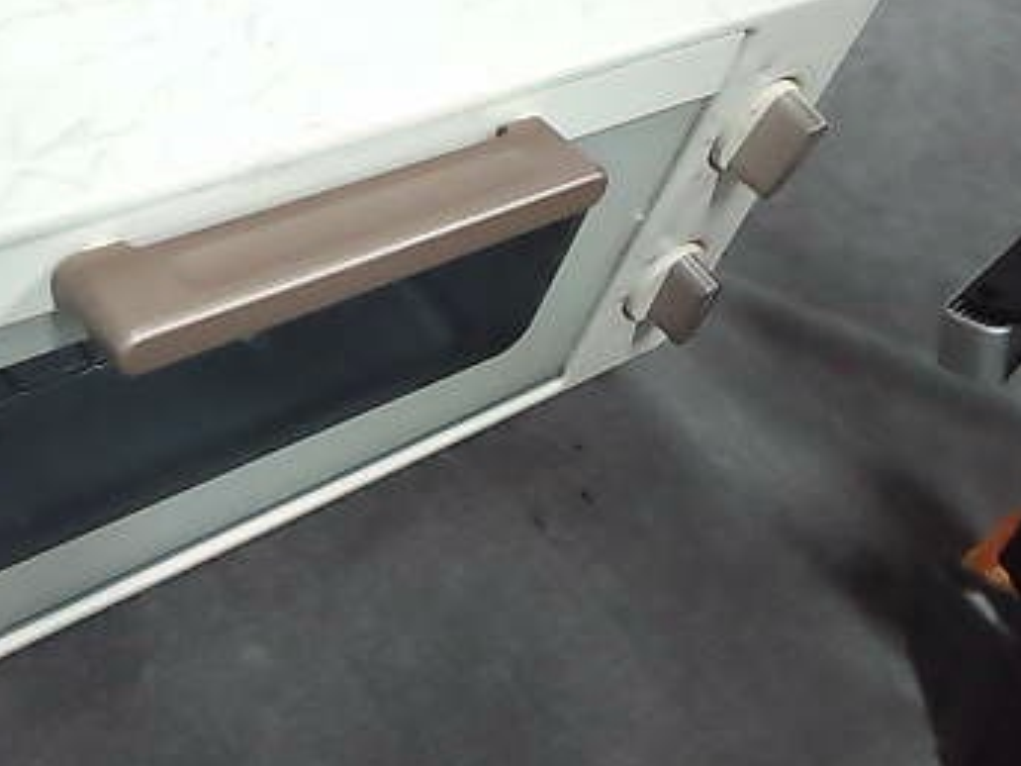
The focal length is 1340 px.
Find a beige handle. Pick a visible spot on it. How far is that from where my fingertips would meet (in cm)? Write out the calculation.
Where the fingertips would meet: pixel (424, 604), depth ≈ 12.3 cm
Beige handle: pixel (185, 295), depth ≈ 26.7 cm
Ahead = object depth - fingertip depth = 26.7 - 12.3 = 14.4 cm
Right of the fingertips ≈ -4.6 cm
Down from the fingertips ≈ -2.7 cm
Distance = √(ahead² + right² + down²) = √(14.4² + (-4.6)² + (-2.7)²) = 15.4 cm
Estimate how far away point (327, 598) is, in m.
0.449
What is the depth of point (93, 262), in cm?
27.0
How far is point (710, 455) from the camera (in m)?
0.542
